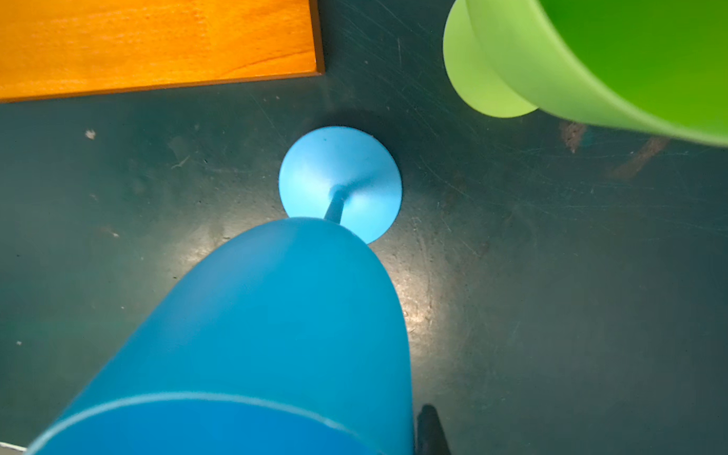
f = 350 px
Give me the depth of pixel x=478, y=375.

About 24.9 cm.

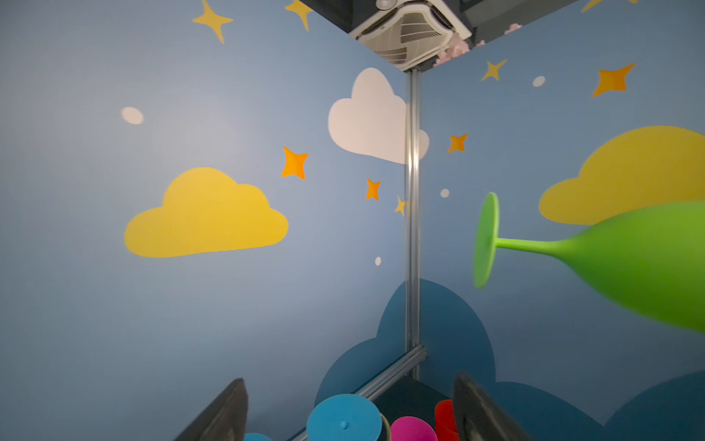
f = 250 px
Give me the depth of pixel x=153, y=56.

About 33.7 cm.

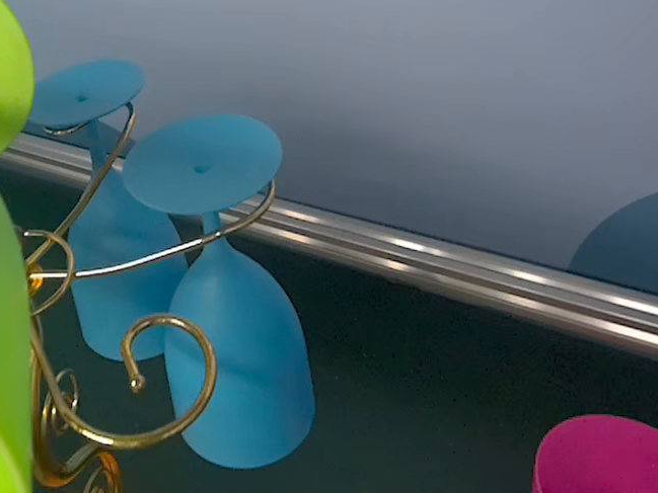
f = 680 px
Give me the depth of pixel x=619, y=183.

About 61.1 cm.

